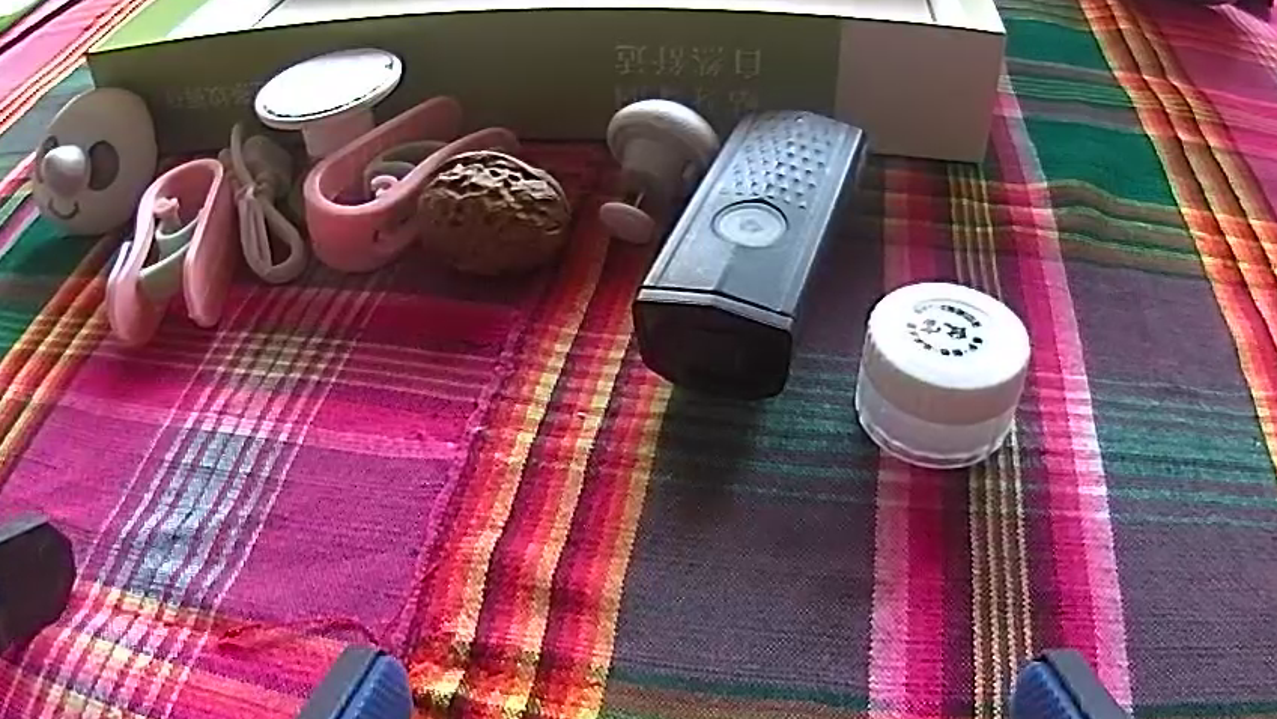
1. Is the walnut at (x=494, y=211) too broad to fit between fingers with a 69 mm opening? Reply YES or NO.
NO.
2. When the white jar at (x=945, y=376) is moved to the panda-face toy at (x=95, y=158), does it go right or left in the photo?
left
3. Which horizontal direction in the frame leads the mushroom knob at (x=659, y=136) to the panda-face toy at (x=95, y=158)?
left
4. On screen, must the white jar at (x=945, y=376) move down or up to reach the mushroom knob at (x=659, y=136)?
up
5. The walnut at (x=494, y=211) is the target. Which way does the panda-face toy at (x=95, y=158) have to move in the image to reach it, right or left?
right
